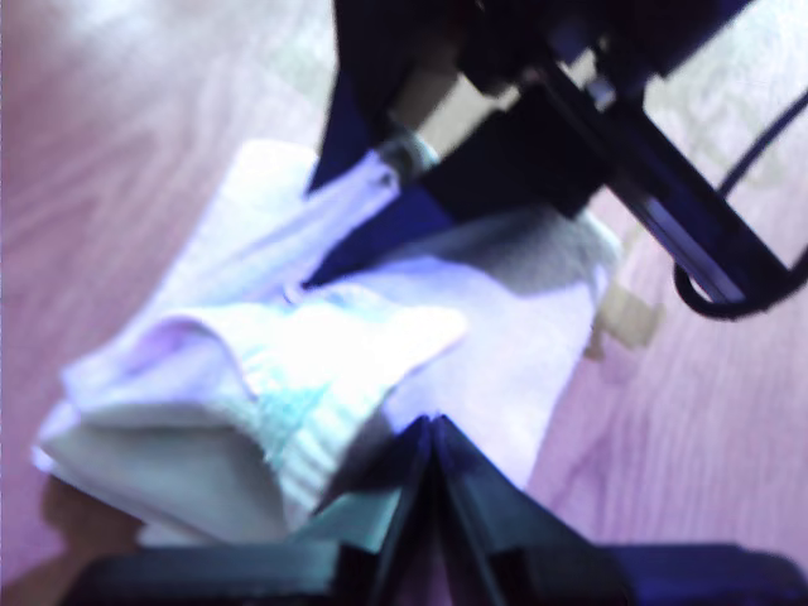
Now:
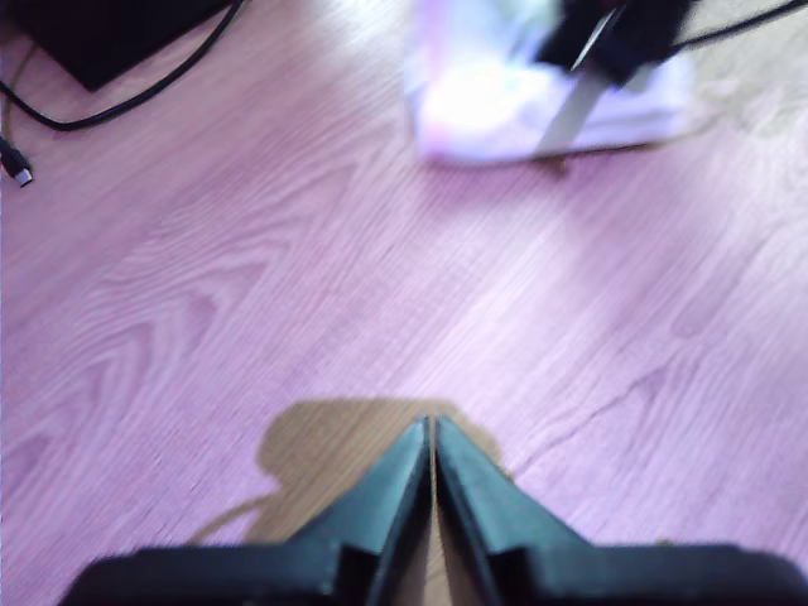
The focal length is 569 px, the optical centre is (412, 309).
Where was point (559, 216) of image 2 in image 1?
hidden
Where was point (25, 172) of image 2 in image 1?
out of view
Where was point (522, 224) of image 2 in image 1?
hidden
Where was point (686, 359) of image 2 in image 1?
[631, 417]
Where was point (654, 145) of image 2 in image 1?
hidden
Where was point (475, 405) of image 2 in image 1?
hidden
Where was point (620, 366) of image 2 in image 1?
[549, 448]
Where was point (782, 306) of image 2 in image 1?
hidden
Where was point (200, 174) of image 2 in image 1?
out of view
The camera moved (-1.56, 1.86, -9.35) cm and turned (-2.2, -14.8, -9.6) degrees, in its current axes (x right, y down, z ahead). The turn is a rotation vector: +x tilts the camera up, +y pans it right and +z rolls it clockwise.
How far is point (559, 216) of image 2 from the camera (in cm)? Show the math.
Match in image 1: hidden, so can't triangulate
Estimated depth ≈ 28.1 cm
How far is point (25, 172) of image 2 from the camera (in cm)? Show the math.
Match in image 1: out of view, so can't triangulate
Estimated depth ≈ 31.8 cm
